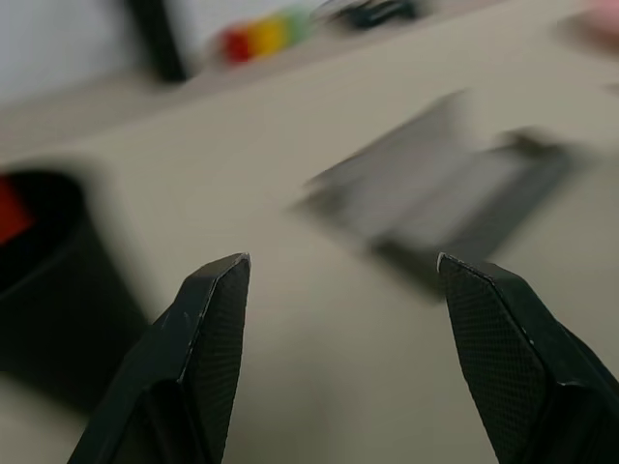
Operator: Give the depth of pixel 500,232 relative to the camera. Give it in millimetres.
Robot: 250 millimetres
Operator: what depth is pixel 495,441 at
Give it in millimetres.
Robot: 73 millimetres
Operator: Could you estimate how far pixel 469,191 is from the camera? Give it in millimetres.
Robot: 287 millimetres
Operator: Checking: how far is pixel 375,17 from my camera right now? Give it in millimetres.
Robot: 595 millimetres
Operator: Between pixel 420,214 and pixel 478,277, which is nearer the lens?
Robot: pixel 478,277
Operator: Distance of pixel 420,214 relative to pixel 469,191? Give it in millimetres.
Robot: 45 millimetres
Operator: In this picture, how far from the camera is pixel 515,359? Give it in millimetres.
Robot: 66 millimetres
